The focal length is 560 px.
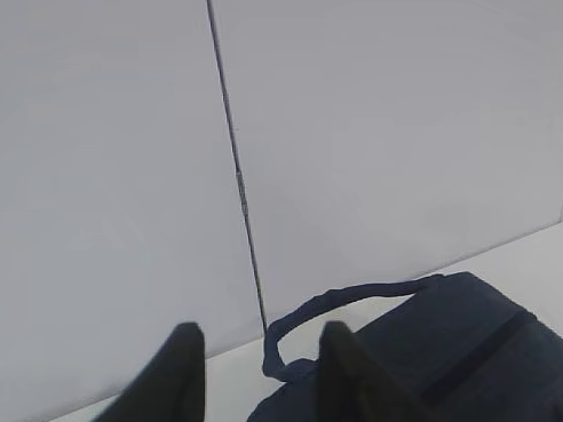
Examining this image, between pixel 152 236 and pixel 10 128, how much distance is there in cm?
13.1

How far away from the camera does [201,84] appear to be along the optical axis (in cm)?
37.9

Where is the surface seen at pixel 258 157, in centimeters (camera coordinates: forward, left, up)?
(43.4, 1.8, 4.2)

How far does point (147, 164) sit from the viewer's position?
15.45 inches

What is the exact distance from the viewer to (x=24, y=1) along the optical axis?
30.7cm

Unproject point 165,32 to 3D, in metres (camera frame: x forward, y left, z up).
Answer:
(0.349, 0.073, 0.111)

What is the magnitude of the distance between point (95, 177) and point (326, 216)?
208 millimetres

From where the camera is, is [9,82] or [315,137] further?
[315,137]

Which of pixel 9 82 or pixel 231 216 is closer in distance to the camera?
pixel 9 82

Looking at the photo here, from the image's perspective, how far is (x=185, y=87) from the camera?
37.5cm

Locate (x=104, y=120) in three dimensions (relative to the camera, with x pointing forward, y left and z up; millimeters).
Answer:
(362, 115, 59)

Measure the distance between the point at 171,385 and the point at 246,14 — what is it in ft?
1.06

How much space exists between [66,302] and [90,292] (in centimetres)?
1.9

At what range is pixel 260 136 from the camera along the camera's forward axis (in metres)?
0.42

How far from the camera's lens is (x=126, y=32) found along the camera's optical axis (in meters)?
0.34

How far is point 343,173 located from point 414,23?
0.421 ft

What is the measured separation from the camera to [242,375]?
52.3 cm

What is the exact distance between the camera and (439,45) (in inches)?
17.92

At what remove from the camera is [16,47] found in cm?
31.7

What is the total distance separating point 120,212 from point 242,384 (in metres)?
0.21

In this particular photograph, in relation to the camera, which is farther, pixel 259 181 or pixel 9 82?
pixel 259 181
